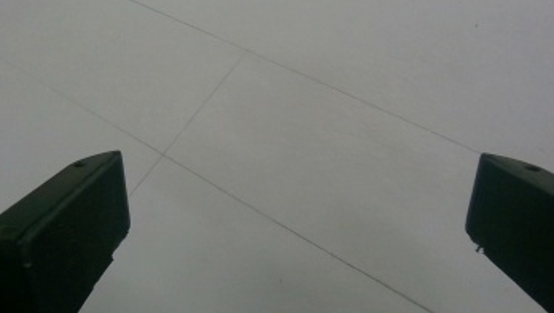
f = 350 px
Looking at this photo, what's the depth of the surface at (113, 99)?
about 22.2 centimetres
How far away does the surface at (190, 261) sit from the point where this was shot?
about 17.8 centimetres
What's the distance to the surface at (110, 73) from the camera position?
about 23.1 centimetres
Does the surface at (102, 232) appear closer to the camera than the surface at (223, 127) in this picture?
yes
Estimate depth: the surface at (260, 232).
about 18.4 centimetres
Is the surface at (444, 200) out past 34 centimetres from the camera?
no
